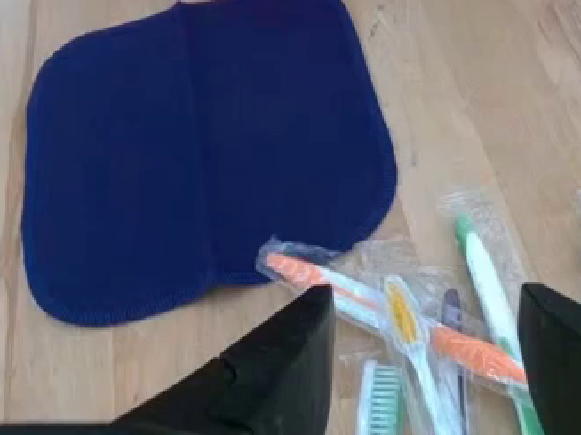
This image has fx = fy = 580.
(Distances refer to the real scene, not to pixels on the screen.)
How far is the spot at pixel (27, 93) to the spot at pixel (525, 27)?
About 28.6 cm.

Which one is more in the foreground, the spot at pixel (247, 352) or the spot at pixel (27, 93)?
The spot at pixel (247, 352).

Taking 20 cm as the threshold, is the spot at pixel (4, 93) beyond it from the camera? Return a boolean.
True

Give me the range from the camera to the spot at pixel (11, 132).
About 34.0 cm.

